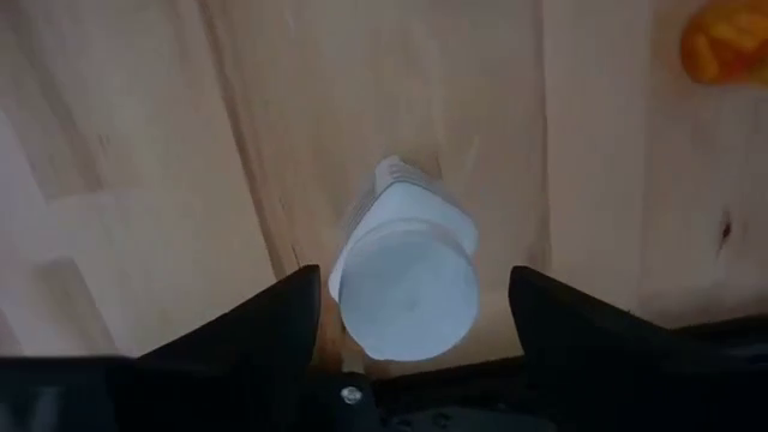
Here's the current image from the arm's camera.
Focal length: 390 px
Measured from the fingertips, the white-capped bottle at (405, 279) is 0.8 centimeters away.
